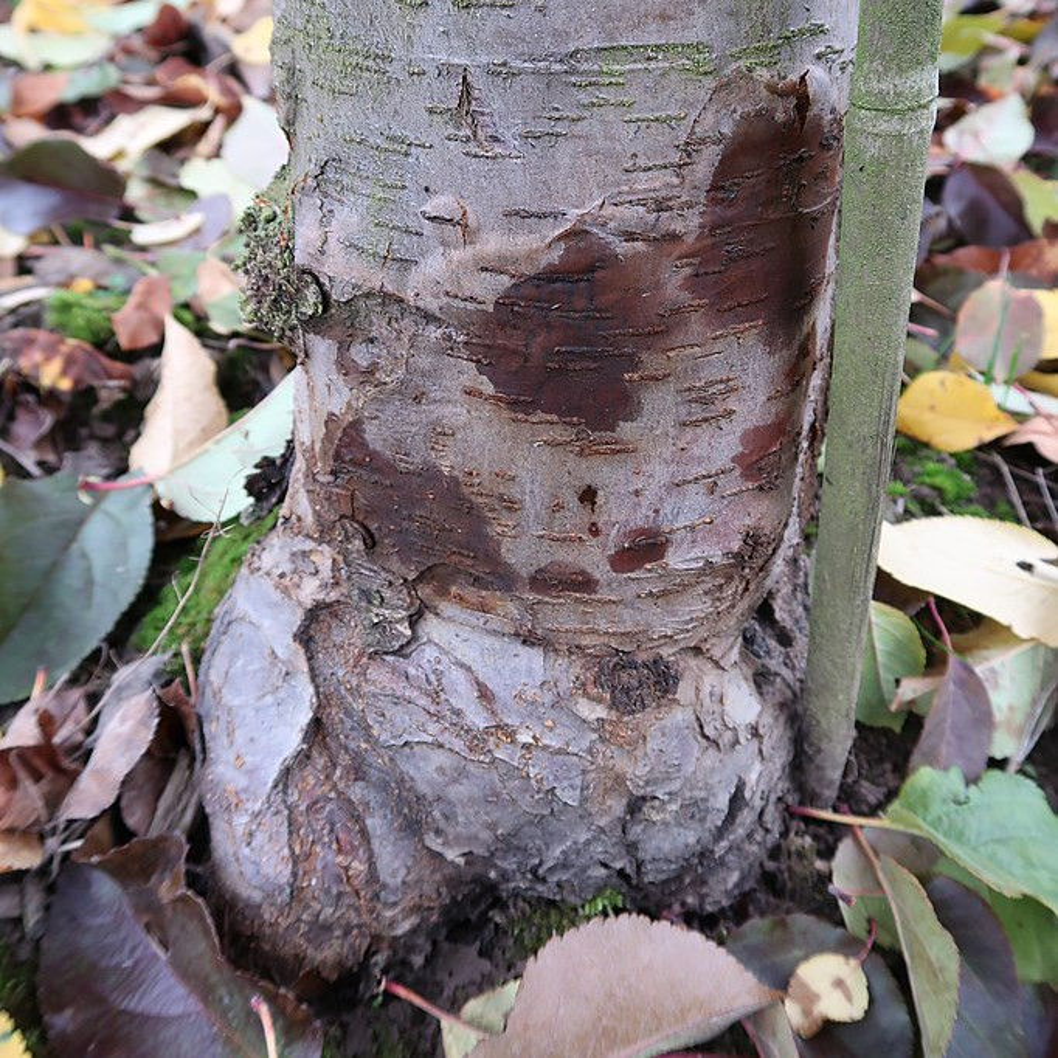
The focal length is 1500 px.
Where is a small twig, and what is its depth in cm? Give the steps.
Pixel: (186, 593)
Edges: (149, 656), (219, 523)
Apparent size = √((219 − 149)² + (656 − 523)²) = 150 px
Physical size ≈ 3.5 cm
Depth = focal length × physical size / apparent size = 1500 × 3.5 / 150 = 35.0 cm
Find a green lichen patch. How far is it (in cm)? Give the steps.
Pixel: (275, 272)
Edges: (261, 197), (289, 343)
Apparent size = √((289 − 261)² + (343 − 197)²) = 149 px
Physical size ≈ 2.8 cm
Depth = focal length × physical size / apparent size = 1500 × 2.8 / 149 = 28.2 cm
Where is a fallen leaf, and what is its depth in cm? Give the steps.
Pixel: (625, 993)
Edges: (473, 1052), (771, 990)
Apparent size = √((771 − 473)² + (1052 − 990)²) = 304 px
Physical size ≈ 5.5 cm
Depth = focal length × physical size / apparent size = 1500 × 5.5 / 304 = 27.1 cm
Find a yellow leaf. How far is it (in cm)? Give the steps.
Pixel: (179, 405)
Edges: (160, 475), (197, 338)
Apparent size = √((197 − 160)² + (475 − 338)²) = 142 px
Physical size ≈ 3.7 cm
Depth = focal length × physical size / apparent size = 1500 × 3.7 / 142 = 39.1 cm
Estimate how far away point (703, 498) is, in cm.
28.2
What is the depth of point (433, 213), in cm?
25.7
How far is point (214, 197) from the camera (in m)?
0.503
